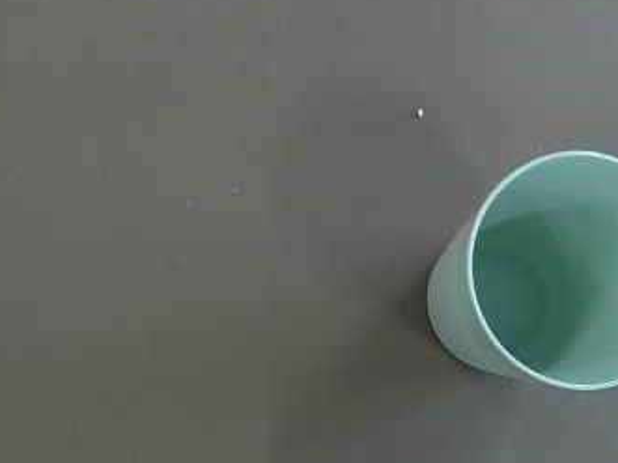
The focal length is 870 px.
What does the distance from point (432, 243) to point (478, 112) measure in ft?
0.198

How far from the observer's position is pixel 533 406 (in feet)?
1.129

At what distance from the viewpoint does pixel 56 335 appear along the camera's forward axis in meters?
0.323

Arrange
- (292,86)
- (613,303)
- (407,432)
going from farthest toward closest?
(292,86) > (407,432) > (613,303)

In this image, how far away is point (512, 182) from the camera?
0.282 meters

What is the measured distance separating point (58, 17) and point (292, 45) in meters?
0.091

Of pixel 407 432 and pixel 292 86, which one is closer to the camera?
pixel 407 432

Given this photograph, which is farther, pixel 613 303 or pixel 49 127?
pixel 49 127

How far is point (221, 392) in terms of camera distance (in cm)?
32.7

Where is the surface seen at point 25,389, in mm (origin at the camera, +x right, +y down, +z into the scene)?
(-104, 58, 317)

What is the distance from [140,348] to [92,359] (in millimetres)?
18

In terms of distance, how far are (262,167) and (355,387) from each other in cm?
9.5

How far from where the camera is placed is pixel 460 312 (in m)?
0.287

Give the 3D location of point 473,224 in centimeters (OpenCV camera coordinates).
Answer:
(5.1, -0.2, 27.1)

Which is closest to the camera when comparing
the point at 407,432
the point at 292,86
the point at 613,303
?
the point at 613,303

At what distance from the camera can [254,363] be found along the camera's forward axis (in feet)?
1.087

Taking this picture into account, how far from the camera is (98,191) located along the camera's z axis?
337 millimetres

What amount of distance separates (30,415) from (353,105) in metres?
0.174

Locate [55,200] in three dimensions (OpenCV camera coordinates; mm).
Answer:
(-96, -11, 334)

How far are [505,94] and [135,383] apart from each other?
0.633 feet

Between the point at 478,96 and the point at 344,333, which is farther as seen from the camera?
the point at 478,96

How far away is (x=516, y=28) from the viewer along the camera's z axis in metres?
0.378

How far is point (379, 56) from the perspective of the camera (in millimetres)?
366
